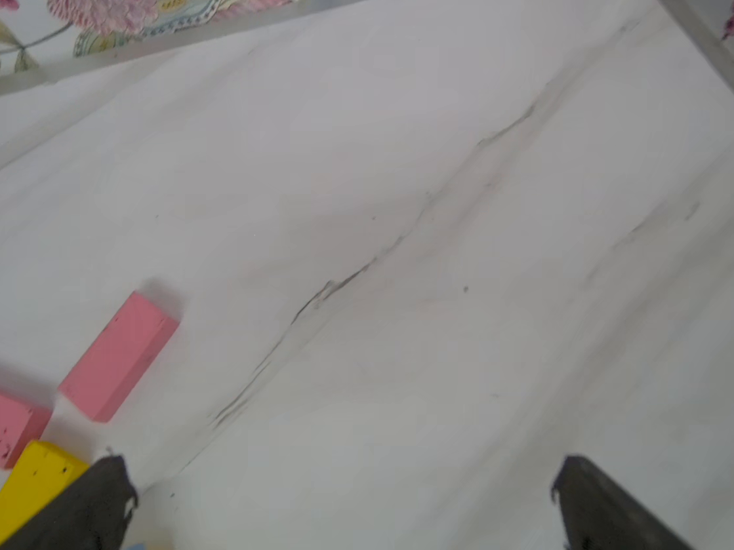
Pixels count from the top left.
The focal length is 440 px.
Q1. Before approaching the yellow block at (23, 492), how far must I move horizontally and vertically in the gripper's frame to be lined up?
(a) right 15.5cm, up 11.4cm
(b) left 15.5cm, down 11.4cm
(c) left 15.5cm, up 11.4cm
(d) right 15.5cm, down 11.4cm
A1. b

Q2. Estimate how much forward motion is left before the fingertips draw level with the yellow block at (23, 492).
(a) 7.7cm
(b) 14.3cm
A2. a

